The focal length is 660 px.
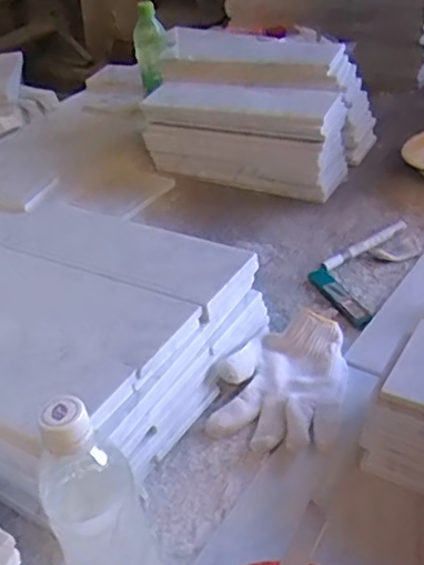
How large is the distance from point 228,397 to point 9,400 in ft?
0.73

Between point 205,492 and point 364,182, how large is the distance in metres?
0.59

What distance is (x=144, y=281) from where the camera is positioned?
2.302ft

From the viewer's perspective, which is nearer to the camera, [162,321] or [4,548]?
[4,548]

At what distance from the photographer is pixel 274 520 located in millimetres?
556

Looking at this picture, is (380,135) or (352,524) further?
(380,135)

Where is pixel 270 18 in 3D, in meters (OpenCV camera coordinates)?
(0.137, -0.622, 1.541)

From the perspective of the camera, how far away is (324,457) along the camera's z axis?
1.945 ft

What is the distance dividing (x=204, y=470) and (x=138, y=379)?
108 millimetres

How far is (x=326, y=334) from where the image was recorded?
71.1 centimetres

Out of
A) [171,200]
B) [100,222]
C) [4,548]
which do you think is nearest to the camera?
[4,548]

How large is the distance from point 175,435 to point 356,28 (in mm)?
1044

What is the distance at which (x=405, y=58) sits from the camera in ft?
4.19

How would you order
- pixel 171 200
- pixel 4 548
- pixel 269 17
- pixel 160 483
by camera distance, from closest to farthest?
pixel 4 548, pixel 160 483, pixel 171 200, pixel 269 17

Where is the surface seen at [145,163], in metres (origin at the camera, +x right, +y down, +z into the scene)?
(-0.109, -0.197, 1.096)

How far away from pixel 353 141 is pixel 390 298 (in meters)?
0.35

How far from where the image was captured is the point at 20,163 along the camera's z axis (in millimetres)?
1154

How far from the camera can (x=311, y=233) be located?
0.92 metres

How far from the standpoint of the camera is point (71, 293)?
2.290 feet

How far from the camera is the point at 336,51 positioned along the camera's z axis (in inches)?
42.56

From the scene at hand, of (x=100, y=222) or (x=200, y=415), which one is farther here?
(x=100, y=222)

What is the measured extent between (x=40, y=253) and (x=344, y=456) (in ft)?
1.34

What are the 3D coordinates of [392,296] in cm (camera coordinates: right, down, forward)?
(21.9, 1.8, 78.9)
